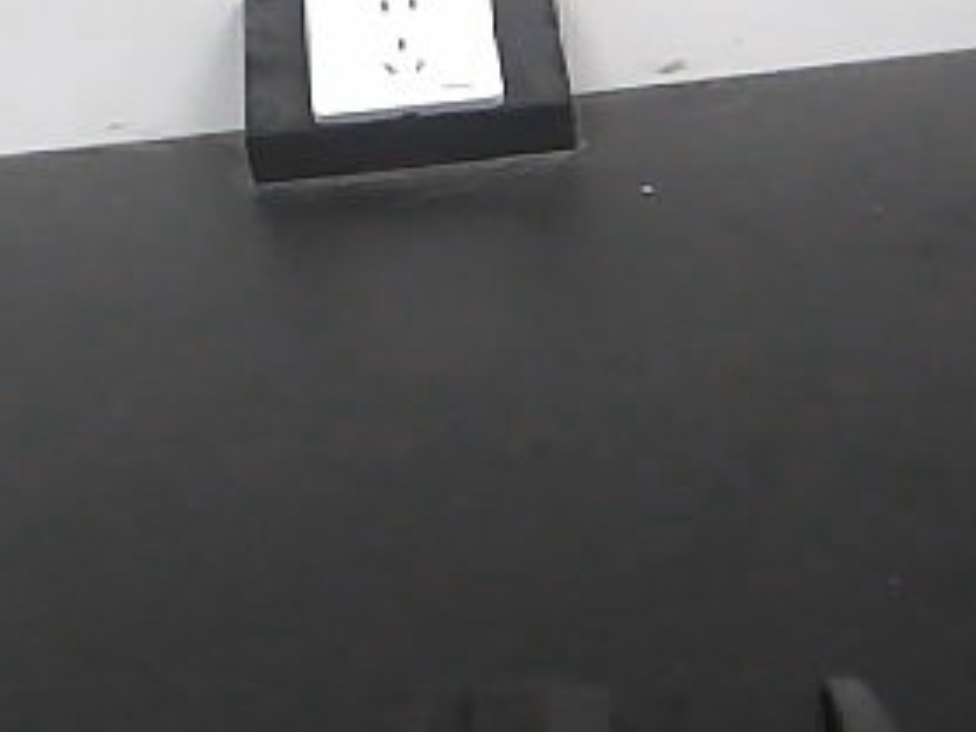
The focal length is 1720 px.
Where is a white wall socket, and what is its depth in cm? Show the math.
Location: (400, 43)
Edges: (310, 51), (494, 33)
Apparent span = √((494 − 310)² + (51 − 33)²) = 185 px
Real span ≈ 8.2 cm
Depth = focal length × real span ÷ apparent span = 1720 × 8.2 ÷ 185 = 76.2 cm
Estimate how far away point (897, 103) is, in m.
0.705
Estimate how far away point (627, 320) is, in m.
0.563
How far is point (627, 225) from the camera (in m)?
0.636
